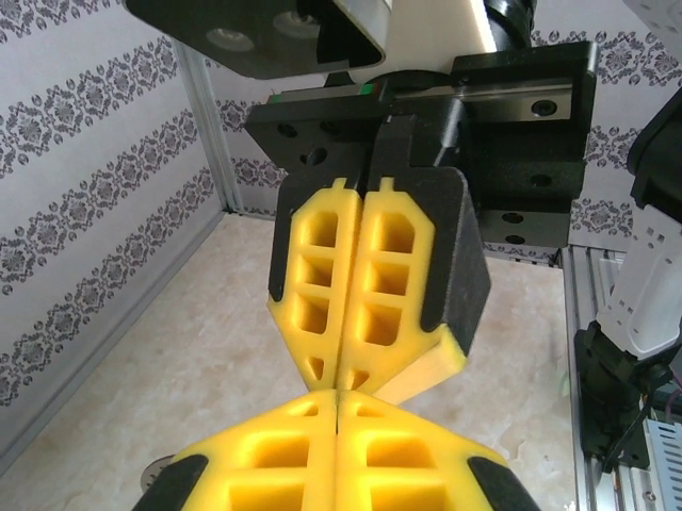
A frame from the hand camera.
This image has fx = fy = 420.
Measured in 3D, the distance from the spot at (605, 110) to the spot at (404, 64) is 26.2 inches.
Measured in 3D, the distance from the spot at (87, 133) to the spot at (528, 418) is 30.2 inches.
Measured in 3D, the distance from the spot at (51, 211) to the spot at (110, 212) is 4.1 inches.
